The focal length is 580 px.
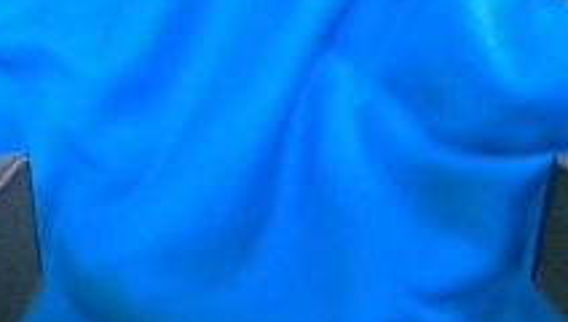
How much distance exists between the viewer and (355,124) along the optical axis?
0.096 metres

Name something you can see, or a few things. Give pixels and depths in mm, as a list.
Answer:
- cloth [245, 127]: 95 mm

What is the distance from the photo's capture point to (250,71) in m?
0.095

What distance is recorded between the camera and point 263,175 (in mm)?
96

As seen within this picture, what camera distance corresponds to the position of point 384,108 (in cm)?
9.6

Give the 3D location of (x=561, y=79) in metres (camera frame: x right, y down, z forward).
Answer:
(0.043, -0.013, 0.093)

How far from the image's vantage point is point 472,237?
0.319 feet

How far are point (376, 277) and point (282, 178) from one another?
0.072 feet

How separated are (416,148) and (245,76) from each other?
3.0 cm

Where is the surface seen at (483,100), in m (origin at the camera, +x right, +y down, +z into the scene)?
(0.031, -0.010, 0.093)

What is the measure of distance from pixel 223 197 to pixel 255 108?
15 millimetres

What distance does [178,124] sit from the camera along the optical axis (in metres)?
0.096

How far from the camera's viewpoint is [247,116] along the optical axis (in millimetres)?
95

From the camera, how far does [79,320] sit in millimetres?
97
